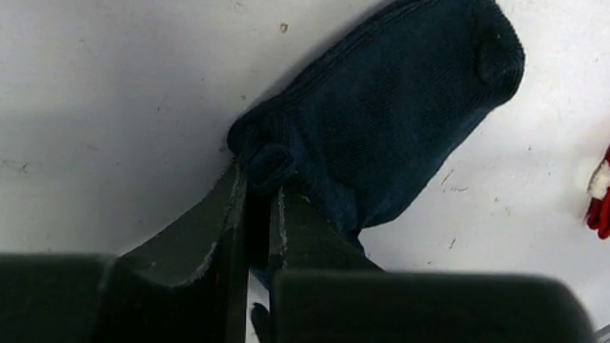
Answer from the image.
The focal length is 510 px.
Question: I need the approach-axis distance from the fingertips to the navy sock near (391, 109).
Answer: Roughly 0.025 m

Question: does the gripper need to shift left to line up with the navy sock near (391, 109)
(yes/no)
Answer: No

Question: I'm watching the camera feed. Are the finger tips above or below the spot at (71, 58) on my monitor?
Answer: Below

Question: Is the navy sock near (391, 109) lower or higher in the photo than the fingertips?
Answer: Higher

